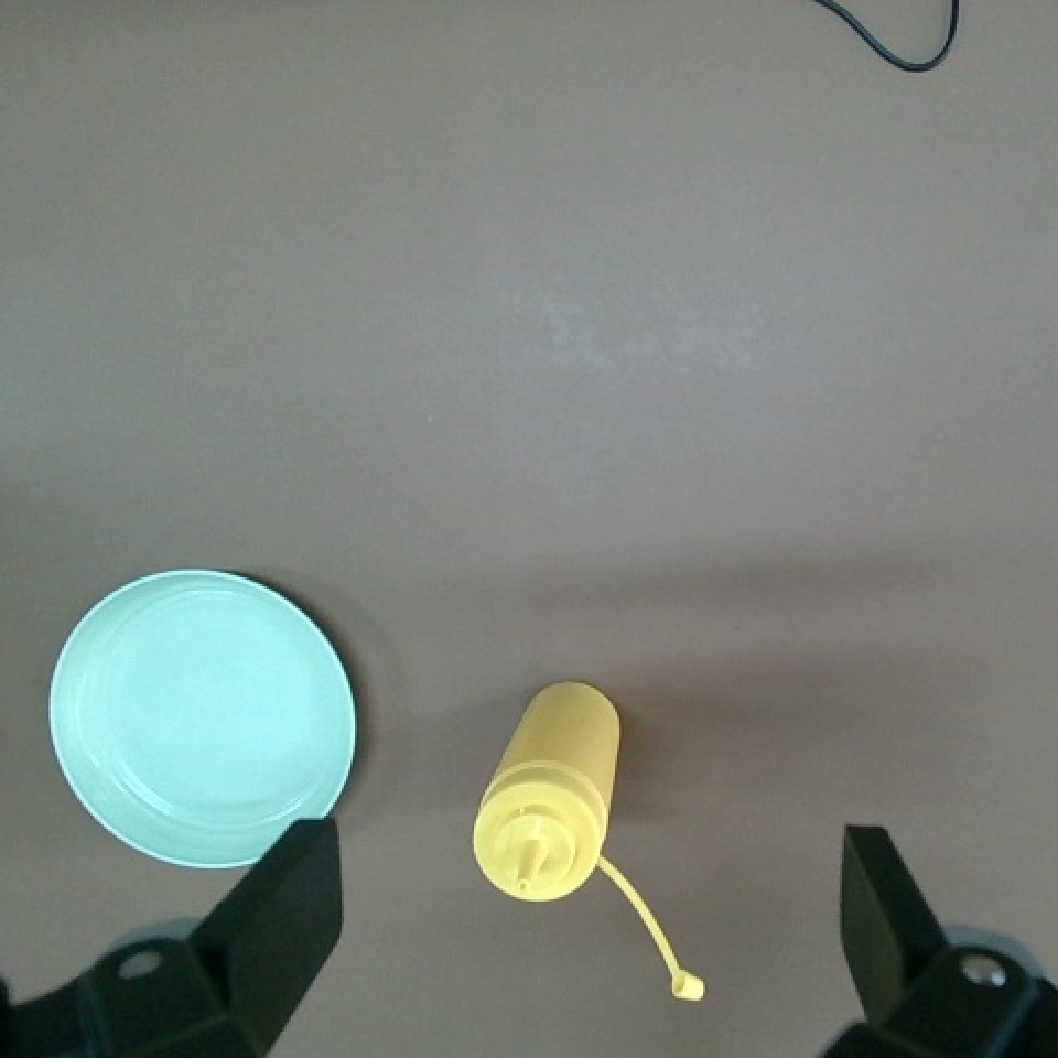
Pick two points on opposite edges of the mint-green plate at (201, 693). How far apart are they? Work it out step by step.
Real size ≈ 19.7 cm
Opposite edges: (77, 796), (322, 635)
Size in the image = √((322 - 77)² + (796 - 635)²) = 293 px
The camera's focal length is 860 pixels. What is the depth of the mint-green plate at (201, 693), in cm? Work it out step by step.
Depth = focal length × real size / size in the image = 860 × 19.7 / 293 = 57.8 cm
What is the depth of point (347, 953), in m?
0.590
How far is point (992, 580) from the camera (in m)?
0.551
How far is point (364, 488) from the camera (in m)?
0.552
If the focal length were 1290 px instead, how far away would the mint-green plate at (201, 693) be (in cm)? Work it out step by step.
Depth = focal length × real size / size in the image = 1290 × 19.7 / 293 = 86.7 cm
